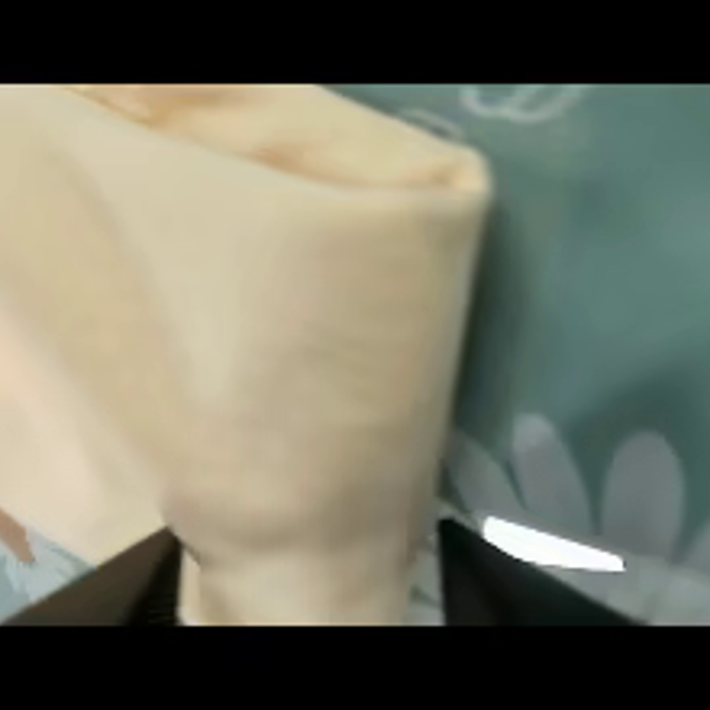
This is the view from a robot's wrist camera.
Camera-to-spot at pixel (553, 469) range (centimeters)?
15.2
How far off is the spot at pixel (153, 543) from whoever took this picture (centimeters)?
16.9
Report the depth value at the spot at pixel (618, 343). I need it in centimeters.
13.2
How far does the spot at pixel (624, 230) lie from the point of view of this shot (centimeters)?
12.4
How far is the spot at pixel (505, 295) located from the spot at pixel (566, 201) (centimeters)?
1.9
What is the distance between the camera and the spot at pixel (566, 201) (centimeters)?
12.8
